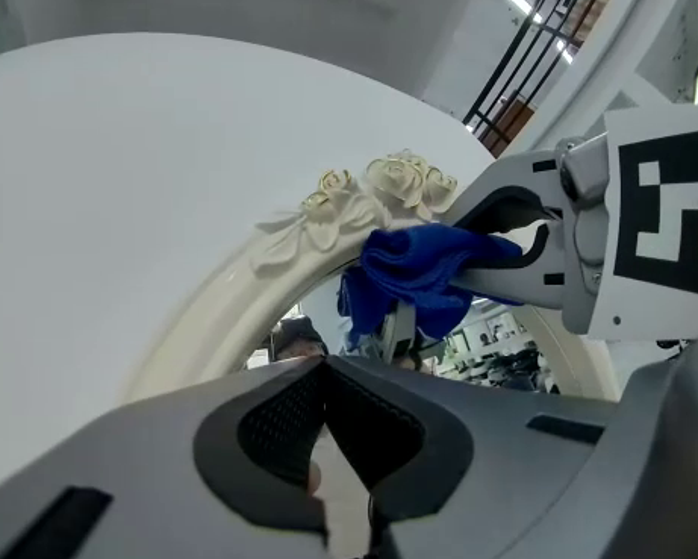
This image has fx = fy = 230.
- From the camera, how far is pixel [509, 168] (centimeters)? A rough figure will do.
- It's 12 centimeters away.
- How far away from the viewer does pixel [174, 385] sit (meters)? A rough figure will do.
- 0.09 meters, roughly.
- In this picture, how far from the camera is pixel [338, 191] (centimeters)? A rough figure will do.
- Roughly 16 centimeters.
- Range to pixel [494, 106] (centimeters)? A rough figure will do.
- About 204 centimeters.
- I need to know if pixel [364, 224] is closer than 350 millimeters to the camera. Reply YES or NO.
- YES
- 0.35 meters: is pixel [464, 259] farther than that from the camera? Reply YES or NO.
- NO
